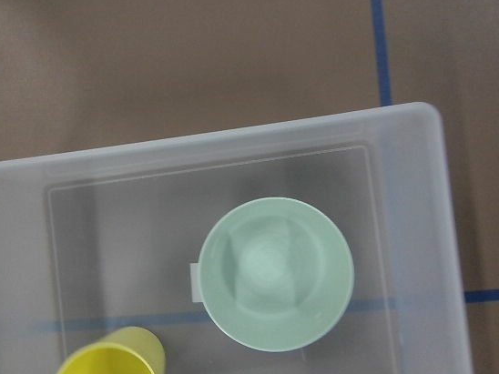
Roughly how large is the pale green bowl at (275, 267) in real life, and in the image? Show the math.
Actual size ≈ 12.0 cm
Edges: (198, 274), (353, 274)
Apparent size = 353 - 198 = 155 px
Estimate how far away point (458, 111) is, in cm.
37.1
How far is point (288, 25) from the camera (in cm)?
38.4
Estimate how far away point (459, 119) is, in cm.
37.0
